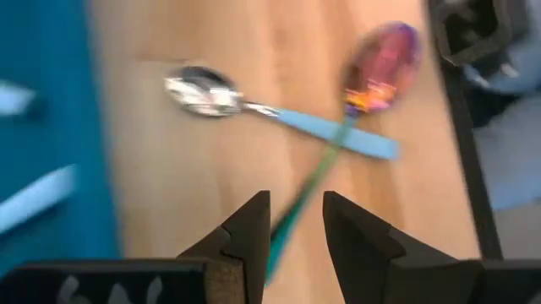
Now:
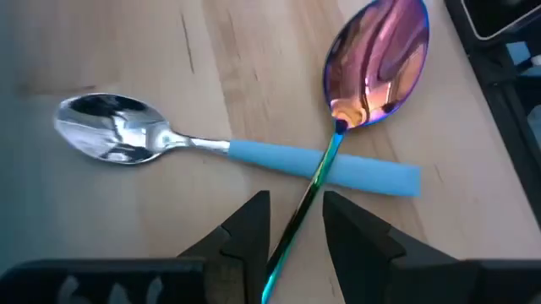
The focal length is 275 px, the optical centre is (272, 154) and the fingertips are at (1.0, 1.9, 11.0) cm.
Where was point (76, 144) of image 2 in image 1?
[177, 100]
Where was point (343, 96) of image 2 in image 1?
[357, 88]
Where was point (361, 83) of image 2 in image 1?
[368, 82]
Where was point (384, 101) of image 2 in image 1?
[381, 97]
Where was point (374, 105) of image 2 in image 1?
[375, 98]
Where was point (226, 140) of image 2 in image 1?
[277, 109]
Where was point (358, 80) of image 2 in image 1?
[368, 79]
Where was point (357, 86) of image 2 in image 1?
[366, 83]
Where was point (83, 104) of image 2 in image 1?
[184, 72]
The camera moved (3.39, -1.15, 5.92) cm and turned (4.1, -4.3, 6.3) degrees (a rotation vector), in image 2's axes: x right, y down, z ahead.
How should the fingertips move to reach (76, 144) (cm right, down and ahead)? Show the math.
Match in image 1: (177, 100)
Lens distortion: small
Corrected for the turn = (177, 100) rotated by (-4.1, 4.3, -6.3) degrees = (196, 130)
Disparity in x = 196 - 76 = 120 px
Pixels from centre = 196 - 272 = -76 px
Depth = (focal length * move right - pixels from centre * move ahead) / disparity = (275 * 3.39 - (-76) * 5.92) / 120 = (932.25 - (-449.92)) / 120 = 1382.17 / 120 = 11.5 cm
Right of the camera = (x - centre x) * depth / focal length = (76 - 272) * 11.5 / 275 = -8.2 cm
Down from the camera = (y - centre y) * depth / focal length = (144 - 154) * 11.5 / 275 = -0.4 cm
From the fingertips = (right, down, depth) - fingertips = (-8.2, -0.4, 11.5) - (1.0, 1.9, 11.0) = (-9.2, -2.3, 0.5) cm
Would closing now pinch that exact spot? no
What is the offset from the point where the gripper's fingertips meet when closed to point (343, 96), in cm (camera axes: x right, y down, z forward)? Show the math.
Match in image 1: (357, 88)
Lens distortion: small
Corrected for the turn = (357, 88) rotated by (-4.1, 4.3, -6.3) degrees = (372, 97)
Disparity in x = 372 - 343 = 29 px
Pixels from centre = 372 - 272 = 100 px
Depth = (focal length * move right - pixels from centre * move ahead) / disparity = (275 * 3.39 - 100 * 5.92) / 29 = (932.25 - 592) / 29 = 340.25 / 29 = 11.7 cm
Right of the camera = (x - centre x) * depth / focal length = (343 - 272) * 11.7 / 275 = 3.0 cm
Down from the camera = (y - centre y) * depth / focal length = (96 - 154) * 11.7 / 275 = -2.5 cm
From the fingertips = (right, down, depth) - fingertips = (3.0, -2.5, 11.7) - (1.0, 1.9, 11.0) = (2.0, -4.4, 0.7) cm
Would closing now pinch that exact spot? no
